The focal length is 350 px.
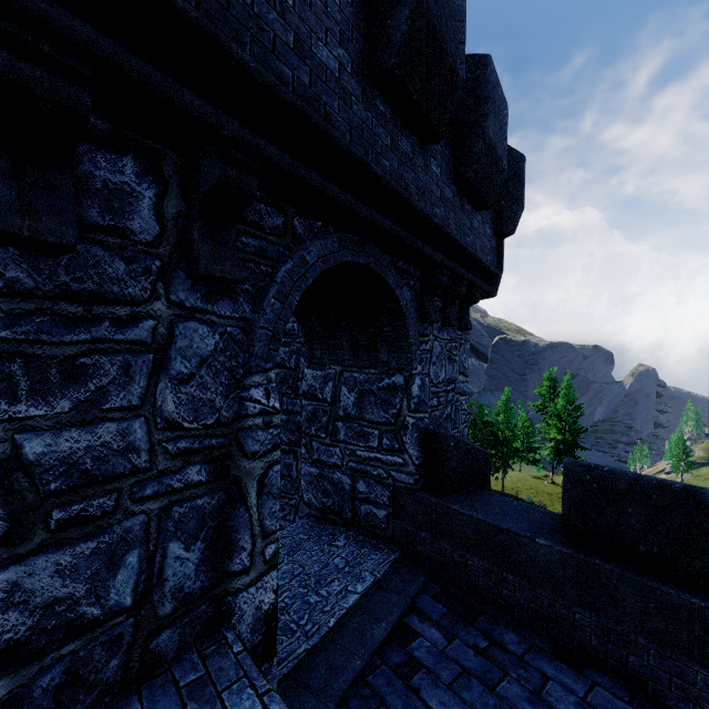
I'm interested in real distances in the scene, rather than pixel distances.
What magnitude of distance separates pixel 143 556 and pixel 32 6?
2837 millimetres

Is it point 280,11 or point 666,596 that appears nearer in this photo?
point 280,11

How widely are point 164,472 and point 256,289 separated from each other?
1530 mm

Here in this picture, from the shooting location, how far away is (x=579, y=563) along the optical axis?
12.1ft

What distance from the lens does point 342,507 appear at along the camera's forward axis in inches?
242

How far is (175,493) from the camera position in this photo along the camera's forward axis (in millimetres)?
2434

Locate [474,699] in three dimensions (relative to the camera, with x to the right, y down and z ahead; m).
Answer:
(1.09, 3.13, 3.22)

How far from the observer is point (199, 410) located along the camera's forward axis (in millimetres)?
2570

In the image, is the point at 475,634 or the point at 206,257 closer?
the point at 206,257

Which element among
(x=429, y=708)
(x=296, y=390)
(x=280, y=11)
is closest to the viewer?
(x=280, y=11)

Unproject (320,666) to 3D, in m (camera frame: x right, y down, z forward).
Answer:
(-0.33, 3.07, 3.49)

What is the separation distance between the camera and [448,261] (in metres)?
5.59

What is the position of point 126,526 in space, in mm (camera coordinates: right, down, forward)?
(-1400, 1059, 2180)

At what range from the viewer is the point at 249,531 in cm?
273

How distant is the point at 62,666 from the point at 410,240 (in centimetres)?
463

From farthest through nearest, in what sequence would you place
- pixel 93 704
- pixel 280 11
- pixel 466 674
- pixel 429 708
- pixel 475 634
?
pixel 475 634, pixel 466 674, pixel 429 708, pixel 280 11, pixel 93 704

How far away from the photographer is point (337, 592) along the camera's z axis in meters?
4.52

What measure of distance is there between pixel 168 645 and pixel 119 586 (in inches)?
25.7

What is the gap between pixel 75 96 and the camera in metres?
1.62

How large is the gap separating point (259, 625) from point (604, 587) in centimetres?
333

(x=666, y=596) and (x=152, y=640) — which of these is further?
(x=666, y=596)

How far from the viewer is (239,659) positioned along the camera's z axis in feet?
7.98

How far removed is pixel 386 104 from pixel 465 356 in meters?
5.42
